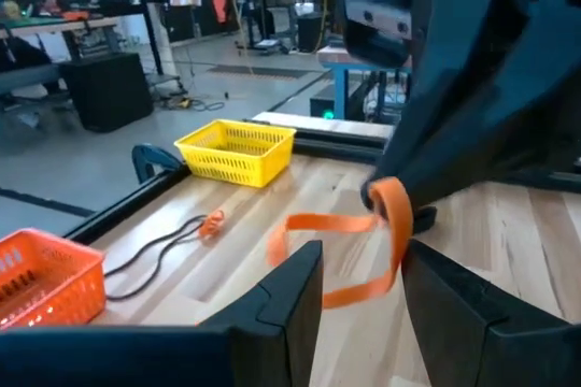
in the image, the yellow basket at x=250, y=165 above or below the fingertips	above
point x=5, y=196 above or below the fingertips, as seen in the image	above
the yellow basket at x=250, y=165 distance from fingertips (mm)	399
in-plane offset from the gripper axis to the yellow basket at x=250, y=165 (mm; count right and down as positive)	[-129, 68]
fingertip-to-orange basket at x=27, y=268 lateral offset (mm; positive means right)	-309
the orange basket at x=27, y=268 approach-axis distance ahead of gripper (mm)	193
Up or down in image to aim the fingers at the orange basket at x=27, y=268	down
